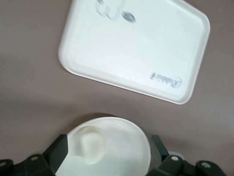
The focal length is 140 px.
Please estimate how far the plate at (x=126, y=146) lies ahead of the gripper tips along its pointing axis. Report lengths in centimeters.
Still 13.2 cm.
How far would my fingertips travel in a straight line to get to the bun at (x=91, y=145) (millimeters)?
Estimated at 121 mm.
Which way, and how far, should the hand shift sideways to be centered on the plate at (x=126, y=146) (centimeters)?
2.8 cm to the right, more or less.
